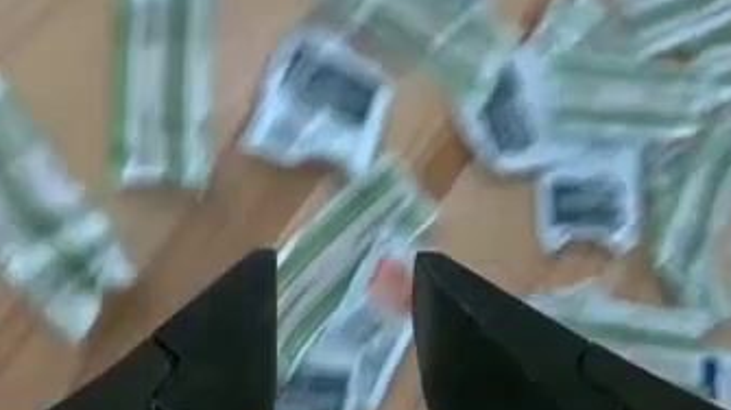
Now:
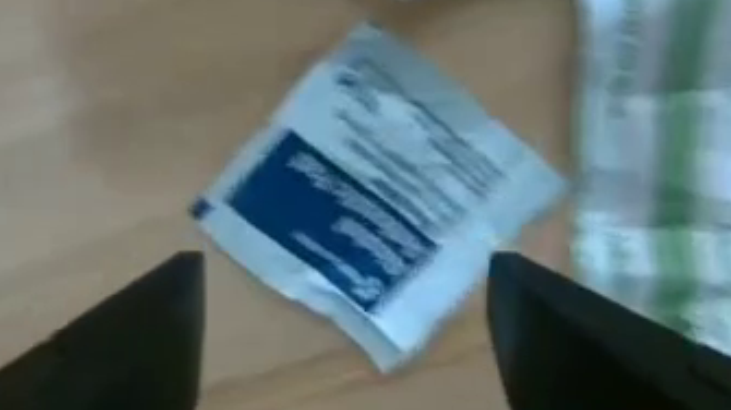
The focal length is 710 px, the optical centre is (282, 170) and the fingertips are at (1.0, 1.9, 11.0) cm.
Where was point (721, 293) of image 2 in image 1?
[94, 252]
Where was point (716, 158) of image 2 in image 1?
[43, 190]
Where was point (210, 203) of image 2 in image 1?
out of view
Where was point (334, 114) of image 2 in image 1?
out of view
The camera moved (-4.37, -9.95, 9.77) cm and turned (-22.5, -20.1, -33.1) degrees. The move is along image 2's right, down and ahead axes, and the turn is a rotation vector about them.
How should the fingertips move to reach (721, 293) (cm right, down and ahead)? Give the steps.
Same point in image 1: (94, 252)
Lens distortion: small
Corrected for the turn = (94, 252) rotated by (22.5, 20.1, 33.1) degrees = (401, -66)
Parallax in y = -66 - 293 = -359 px
Pixels from centre = -66 - 170 = -236 px
Depth = (focal length * move down - pixels from centre * move ahead) / parallax = (710 * (-9.95) - (-236) * 9.77) / (-359) = (-7064.5 - (-2305.72)) / (-359) = -4758.78 / (-359) = 13.3 cm
Right of the camera = (x - centre x) * depth / focal length = (721 - 282) * 13.3 / 710 = 8.2 cm
Down from the camera = (y - centre y) * depth / focal length = (293 - 170) * 13.3 / 710 = 2.3 cm
Offset = (right, down, depth) - fingertips = (8.2, 2.3, 13.3) - (1.0, 1.9, 11.0) = (7.2, 0.4, 2.3) cm
Between the fingers? no
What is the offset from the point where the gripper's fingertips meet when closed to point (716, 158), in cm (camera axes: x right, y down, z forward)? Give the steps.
Same point in image 1: (43, 190)
Lens distortion: small
Corrected for the turn = (43, 190) rotated by (22.5, 20.1, 33.1) degrees = (392, -153)
Parallax in x = 392 - 716 = -324 px
Pixels from centre = 392 - 282 = 110 px
Depth = (focal length * move right - pixels from centre * move ahead) / parallax = (710 * (-4.37) - 110 * 9.77) / (-324) = (-3102.7 - 1074.7) / (-324) = -4177.4 / (-324) = 12.9 cm
Right of the camera = (x - centre x) * depth / focal length = (716 - 282) * 12.9 / 710 = 7.9 cm
Down from the camera = (y - centre y) * depth / focal length = (158 - 170) * 12.9 / 710 = -0.2 cm
Offset = (right, down, depth) - fingertips = (7.9, -0.2, 12.9) - (1.0, 1.9, 11.0) = (6.9, -2.1, 1.9) cm
Between the fingers? no
